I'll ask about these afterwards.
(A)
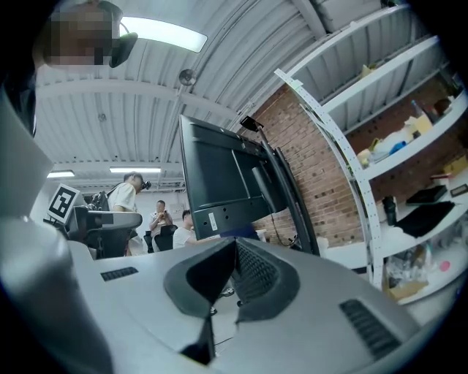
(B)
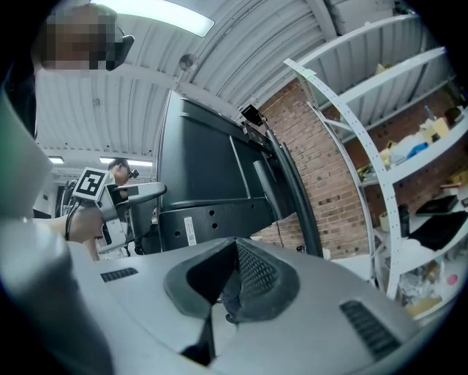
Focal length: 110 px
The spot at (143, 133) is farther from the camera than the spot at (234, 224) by 1404 millimetres.
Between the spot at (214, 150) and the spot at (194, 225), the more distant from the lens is the spot at (214, 150).
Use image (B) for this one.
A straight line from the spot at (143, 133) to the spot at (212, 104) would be 1507 millimetres long.
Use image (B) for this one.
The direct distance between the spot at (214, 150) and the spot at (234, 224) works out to 266 millimetres.
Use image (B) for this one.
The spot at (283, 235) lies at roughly 1194 millimetres from the camera.
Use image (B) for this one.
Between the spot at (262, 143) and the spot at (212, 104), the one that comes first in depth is the spot at (262, 143).
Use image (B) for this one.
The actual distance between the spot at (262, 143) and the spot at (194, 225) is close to 482 millimetres.
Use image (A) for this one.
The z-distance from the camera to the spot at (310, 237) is 669 millimetres.
